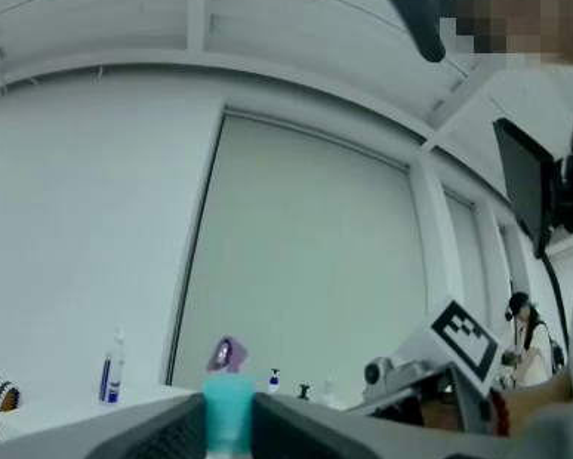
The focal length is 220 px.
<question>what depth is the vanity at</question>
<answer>No vanity visible</answer>
